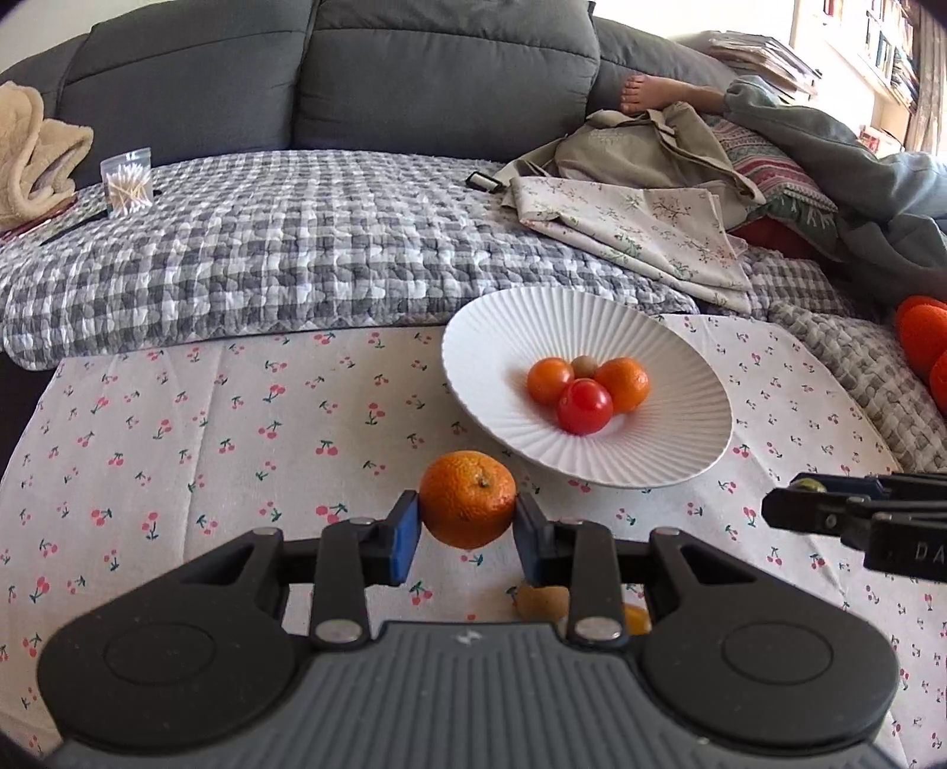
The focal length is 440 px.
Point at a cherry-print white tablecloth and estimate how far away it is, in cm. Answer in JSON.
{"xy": [177, 426], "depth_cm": 26.1}
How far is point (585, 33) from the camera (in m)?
0.693
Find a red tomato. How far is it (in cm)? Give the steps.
Position in the image: (584, 407)
Edge pixels: (569, 433), (599, 384)
Span in the image = √((599 − 569)² + (433 − 384)²) = 57 px
Real span ≈ 3.8 cm
Depth = focal length × real span / span in the image = 440 × 3.8 / 57 = 29.3 cm
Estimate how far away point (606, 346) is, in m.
0.362
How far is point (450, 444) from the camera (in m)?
0.283
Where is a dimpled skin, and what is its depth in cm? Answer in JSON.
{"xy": [467, 499], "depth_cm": 14.0}
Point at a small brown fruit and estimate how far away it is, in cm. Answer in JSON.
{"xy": [541, 602], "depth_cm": 19.1}
